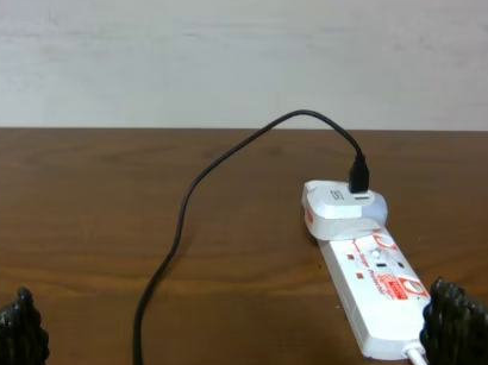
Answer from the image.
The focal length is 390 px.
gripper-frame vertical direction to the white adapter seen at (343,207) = down
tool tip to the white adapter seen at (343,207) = 25.8 centimeters
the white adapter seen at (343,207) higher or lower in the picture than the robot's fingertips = higher
